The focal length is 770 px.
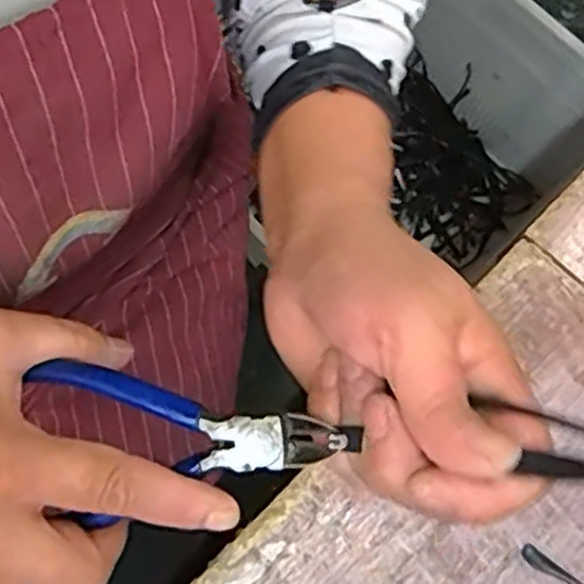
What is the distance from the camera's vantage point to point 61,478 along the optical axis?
240mm

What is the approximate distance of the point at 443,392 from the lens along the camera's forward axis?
225 millimetres

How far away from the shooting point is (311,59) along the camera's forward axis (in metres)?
0.30

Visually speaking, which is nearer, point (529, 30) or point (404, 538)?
point (404, 538)

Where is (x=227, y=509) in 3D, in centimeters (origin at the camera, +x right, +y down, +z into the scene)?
(-2.2, 7.1, 26.1)

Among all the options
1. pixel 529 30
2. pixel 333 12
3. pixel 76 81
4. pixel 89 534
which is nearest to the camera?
pixel 76 81

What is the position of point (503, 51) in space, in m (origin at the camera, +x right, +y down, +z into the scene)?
(0.274, -0.313, 0.983)

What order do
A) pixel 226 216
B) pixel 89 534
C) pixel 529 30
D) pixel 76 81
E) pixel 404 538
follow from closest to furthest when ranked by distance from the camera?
pixel 76 81, pixel 89 534, pixel 404 538, pixel 226 216, pixel 529 30

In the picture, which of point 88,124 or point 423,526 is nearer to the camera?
point 88,124

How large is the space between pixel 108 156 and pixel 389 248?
4.35 inches

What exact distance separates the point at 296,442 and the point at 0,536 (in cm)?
9.5

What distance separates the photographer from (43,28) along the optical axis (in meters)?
0.22

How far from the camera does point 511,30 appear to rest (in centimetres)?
93.7

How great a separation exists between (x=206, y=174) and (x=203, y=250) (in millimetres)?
45

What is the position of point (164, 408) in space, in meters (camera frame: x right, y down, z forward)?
(-0.043, 0.039, 0.263)

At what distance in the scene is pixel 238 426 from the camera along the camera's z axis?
0.26m

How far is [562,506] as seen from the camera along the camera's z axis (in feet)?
1.16

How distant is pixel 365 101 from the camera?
294 millimetres

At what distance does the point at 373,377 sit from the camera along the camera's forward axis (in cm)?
25.3

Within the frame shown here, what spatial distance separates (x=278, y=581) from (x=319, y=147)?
188mm

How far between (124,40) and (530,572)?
0.906 feet

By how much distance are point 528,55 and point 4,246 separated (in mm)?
833

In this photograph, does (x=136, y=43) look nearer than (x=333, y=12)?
Yes
